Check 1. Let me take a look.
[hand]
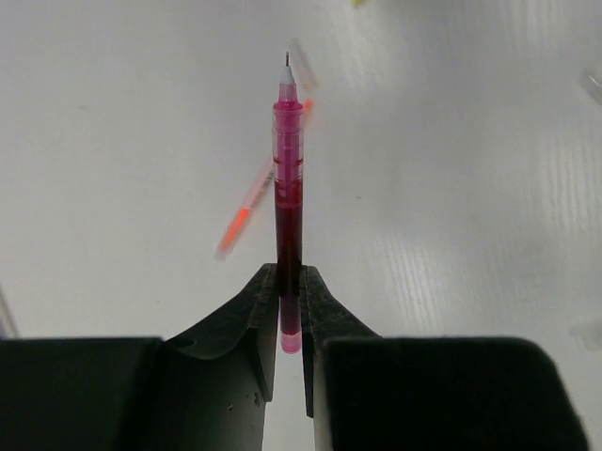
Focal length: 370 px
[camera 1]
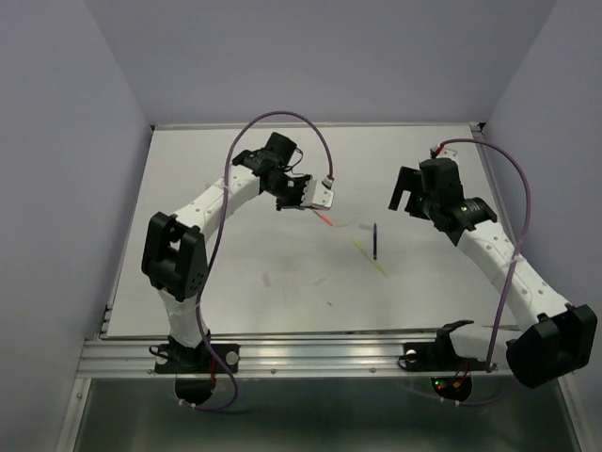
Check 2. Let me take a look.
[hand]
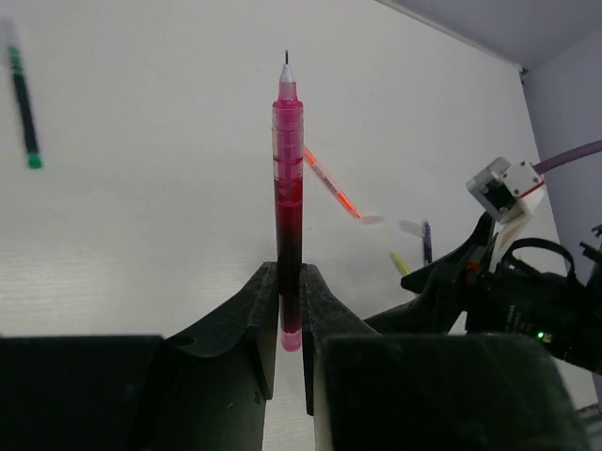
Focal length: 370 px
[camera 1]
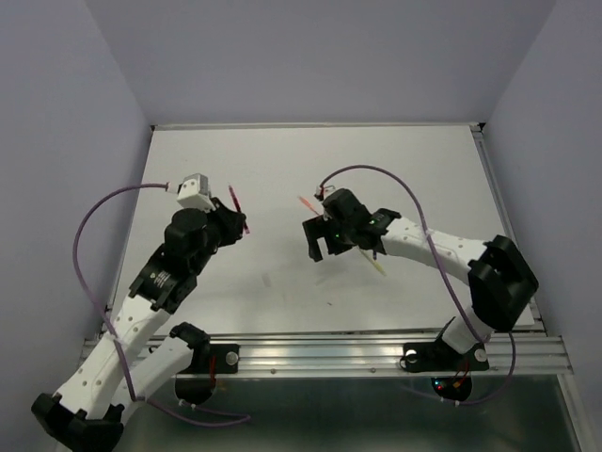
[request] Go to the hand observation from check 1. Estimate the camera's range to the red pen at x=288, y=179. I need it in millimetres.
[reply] 117 mm
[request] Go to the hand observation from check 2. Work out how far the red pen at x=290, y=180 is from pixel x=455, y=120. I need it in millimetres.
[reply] 618 mm
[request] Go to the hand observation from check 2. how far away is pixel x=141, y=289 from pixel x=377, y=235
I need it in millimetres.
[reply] 294 mm
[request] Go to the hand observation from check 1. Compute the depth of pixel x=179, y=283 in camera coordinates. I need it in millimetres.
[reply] 325 mm
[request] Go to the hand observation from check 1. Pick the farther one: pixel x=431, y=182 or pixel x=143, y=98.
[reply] Pixel x=143, y=98
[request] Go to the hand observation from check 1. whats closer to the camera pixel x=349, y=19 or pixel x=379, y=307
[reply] Pixel x=349, y=19
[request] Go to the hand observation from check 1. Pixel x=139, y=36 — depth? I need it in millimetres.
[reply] 281 mm
